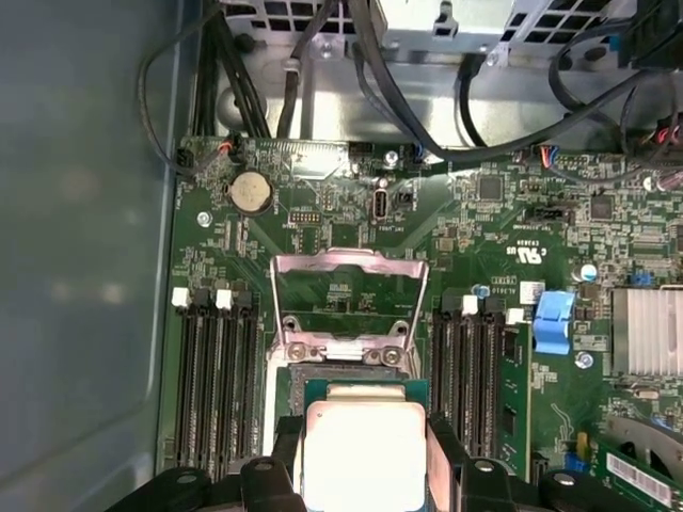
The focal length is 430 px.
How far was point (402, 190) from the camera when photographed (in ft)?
0.716

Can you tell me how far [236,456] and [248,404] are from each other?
0.025 m

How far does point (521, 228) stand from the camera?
21.7cm

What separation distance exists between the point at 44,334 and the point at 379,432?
111 millimetres

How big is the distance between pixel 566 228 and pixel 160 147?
0.203 meters

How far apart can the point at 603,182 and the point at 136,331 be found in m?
0.232

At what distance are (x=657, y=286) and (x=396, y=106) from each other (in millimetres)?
164

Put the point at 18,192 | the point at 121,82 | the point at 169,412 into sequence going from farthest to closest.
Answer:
1. the point at 169,412
2. the point at 121,82
3. the point at 18,192

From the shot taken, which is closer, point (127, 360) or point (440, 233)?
point (127, 360)

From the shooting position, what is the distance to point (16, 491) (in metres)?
0.120

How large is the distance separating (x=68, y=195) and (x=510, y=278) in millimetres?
193

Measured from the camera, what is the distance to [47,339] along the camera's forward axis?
0.129 meters

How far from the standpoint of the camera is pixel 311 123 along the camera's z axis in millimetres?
236

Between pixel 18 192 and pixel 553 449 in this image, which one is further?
pixel 553 449

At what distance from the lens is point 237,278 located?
214 mm

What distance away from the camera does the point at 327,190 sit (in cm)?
21.8

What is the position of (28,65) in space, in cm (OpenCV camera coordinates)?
(-8.2, -5.1, 11.0)

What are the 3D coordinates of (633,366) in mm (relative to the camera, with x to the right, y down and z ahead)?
(140, 51, 200)

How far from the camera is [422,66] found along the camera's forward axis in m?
0.239

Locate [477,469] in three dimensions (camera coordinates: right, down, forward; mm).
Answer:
(34, 52, 105)

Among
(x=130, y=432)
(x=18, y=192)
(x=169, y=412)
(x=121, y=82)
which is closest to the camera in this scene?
(x=18, y=192)

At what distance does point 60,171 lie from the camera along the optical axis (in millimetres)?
127

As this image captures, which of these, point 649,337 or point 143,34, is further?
point 649,337
